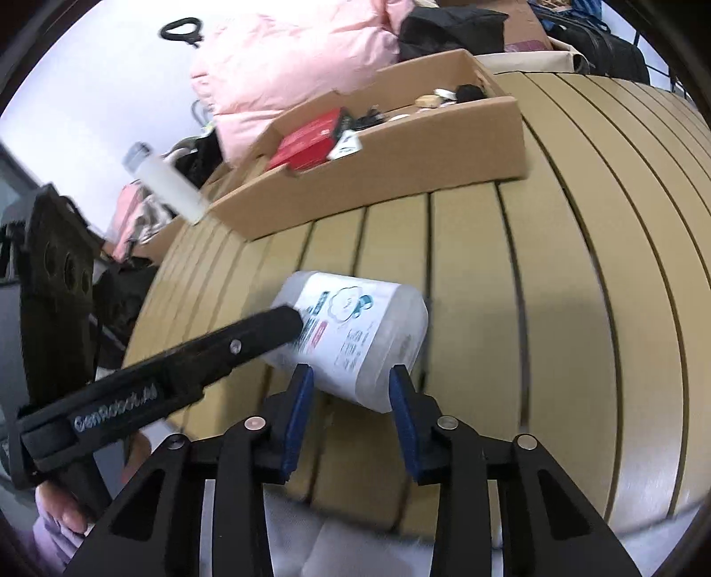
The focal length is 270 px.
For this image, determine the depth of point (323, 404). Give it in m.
It's about 0.165 meters away.
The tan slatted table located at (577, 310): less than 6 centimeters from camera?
No.
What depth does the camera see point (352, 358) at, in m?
0.122 meters, roughly.
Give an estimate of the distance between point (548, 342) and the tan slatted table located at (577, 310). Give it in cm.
They're about 2.7 centimeters apart.
